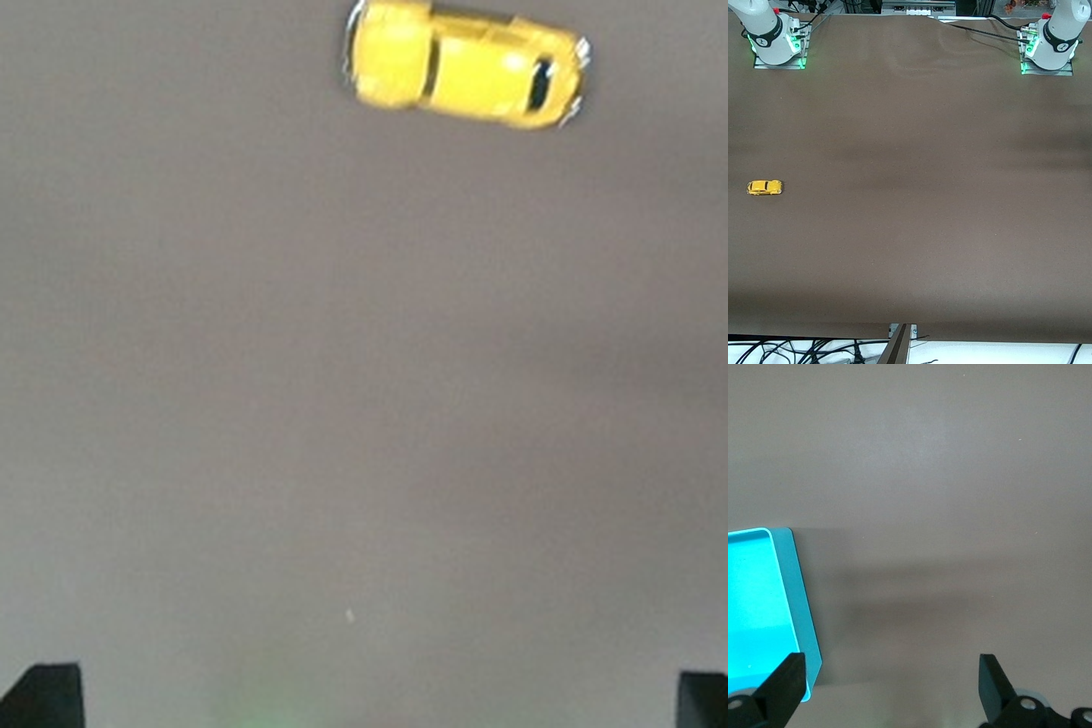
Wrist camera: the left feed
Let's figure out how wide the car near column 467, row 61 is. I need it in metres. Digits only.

0.047

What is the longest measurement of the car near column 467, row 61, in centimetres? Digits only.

11.1

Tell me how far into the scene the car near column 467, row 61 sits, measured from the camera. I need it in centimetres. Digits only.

44.5

